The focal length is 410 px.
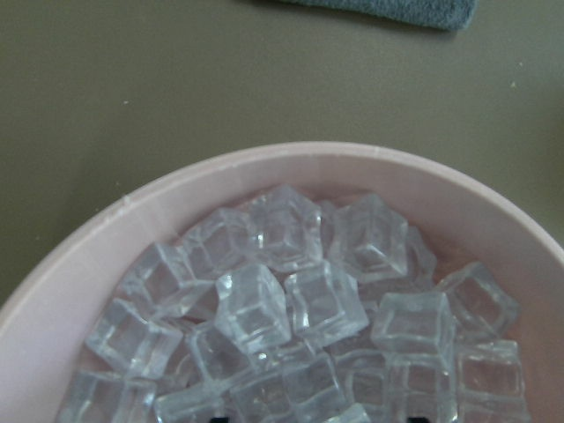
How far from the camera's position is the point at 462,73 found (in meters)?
0.227

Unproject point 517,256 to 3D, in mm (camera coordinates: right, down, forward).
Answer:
(76, 15, 133)

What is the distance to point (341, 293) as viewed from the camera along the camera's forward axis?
0.150 meters

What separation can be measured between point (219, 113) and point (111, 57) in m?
0.059

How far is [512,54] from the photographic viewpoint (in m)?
0.231

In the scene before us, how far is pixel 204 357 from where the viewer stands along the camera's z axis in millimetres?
153

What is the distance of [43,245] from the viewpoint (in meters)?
0.193

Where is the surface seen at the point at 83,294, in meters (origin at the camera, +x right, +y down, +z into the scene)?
(-0.062, 0.026, 0.127)

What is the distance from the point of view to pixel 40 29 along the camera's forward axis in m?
0.195

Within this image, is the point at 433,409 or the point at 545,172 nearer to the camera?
the point at 433,409

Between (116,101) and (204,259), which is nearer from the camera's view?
(204,259)

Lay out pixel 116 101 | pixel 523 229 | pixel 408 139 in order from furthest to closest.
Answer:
1. pixel 408 139
2. pixel 116 101
3. pixel 523 229

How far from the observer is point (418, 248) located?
15.0 cm

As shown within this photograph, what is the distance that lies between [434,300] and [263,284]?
0.063 meters

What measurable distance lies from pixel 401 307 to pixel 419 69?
13.8 centimetres

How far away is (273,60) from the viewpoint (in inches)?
8.32

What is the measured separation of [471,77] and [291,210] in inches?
5.97

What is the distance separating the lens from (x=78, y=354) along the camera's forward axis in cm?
14.7

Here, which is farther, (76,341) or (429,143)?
(429,143)

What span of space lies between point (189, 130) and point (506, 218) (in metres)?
0.147

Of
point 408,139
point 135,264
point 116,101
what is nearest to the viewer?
point 135,264

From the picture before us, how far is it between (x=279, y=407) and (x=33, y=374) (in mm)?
85

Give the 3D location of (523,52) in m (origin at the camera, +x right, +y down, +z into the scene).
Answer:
(0.138, -0.090, 0.233)
